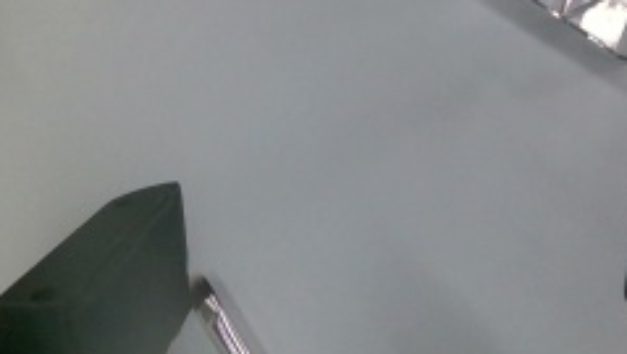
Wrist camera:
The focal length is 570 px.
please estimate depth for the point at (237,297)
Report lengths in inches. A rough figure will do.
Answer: It's 8in away.
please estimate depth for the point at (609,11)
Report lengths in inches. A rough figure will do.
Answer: It's 9in away.
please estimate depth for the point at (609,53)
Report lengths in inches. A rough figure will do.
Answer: It's 10in away.
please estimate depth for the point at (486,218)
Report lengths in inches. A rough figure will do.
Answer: It's 8in away.
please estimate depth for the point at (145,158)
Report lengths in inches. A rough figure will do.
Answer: It's 10in away.
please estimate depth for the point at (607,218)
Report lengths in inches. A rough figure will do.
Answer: It's 8in away.
